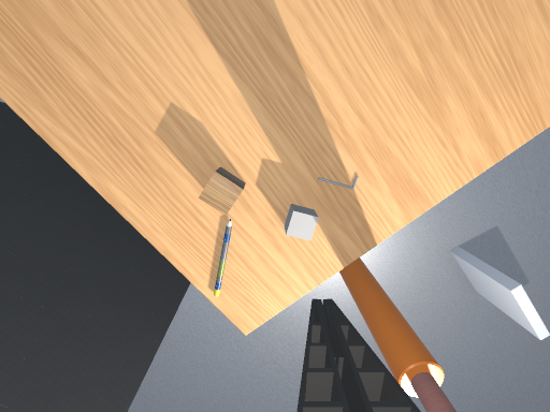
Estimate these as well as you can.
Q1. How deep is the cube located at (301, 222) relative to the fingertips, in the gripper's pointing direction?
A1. approx. 0.244 m

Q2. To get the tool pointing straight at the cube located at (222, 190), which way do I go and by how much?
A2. 0.096 m to the left, 0.003 m up

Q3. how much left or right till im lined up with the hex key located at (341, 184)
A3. 0.080 m to the right

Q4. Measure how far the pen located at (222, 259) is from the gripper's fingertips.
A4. approx. 0.313 m

